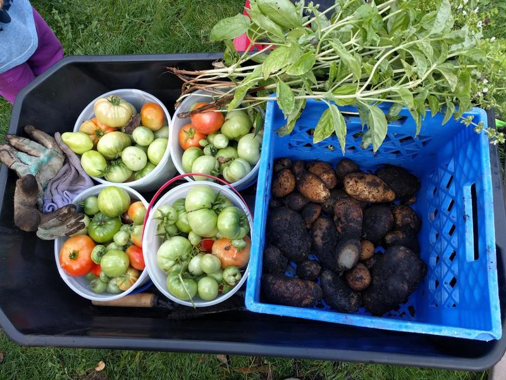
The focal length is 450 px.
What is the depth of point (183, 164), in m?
0.79
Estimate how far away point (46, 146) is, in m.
0.79
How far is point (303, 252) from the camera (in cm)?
72.6
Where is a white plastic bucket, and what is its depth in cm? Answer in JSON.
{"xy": [156, 241], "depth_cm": 76.2}
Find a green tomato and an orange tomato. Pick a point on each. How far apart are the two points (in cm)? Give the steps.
Green tomato: pixel (174, 254), depth ≈ 72.2 cm
Orange tomato: pixel (76, 255), depth ≈ 74.6 cm
Gap across the image ≈ 16.6 cm
Depth gap = 74.6 - 72.2 = 2.4 cm
Total distance = √(gap across the image² + depth gap²) = √(16.6² + 2.4²) = 16.8 cm
